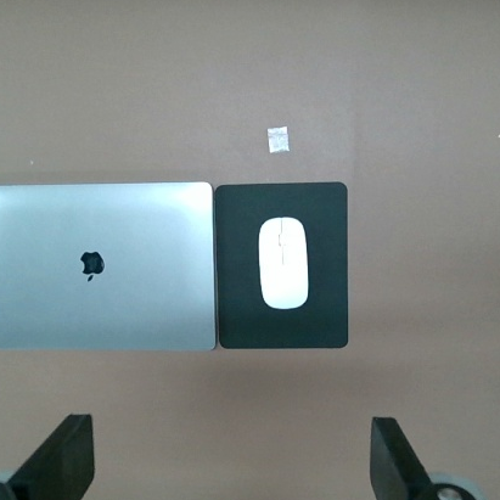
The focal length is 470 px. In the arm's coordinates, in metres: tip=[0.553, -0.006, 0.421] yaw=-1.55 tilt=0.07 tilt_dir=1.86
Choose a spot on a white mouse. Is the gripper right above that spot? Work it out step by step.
White mouse: at (281, 235)
Spot straight below the gripper: (279, 263)
Offset right in the picture ~ 0.003 m
Offset up in the picture ~ 0.034 m
Picture right, in the arm's axes = (cos(yaw), sin(yaw)) = (cos(-1.55), sin(-1.55)) = (0.021, -1.000)
Picture up, in the arm's axes = (-sin(yaw), cos(yaw)) = (1.000, 0.021)
Move = offset right * picture right + offset up * picture up = 0.003 * (0.021, -1.000) + 0.034 * (1.000, 0.021) = (0.034, -0.002) m
New position = tip + move = (0.553, -0.006) + (0.034, -0.002) = (0.587, -0.008) m
Length of the move = sqrt(0.034**2 + (-0.002)**2) = 0.034 m
Lined up (within 0.02 m)? 0.034 >= 0.02, so no
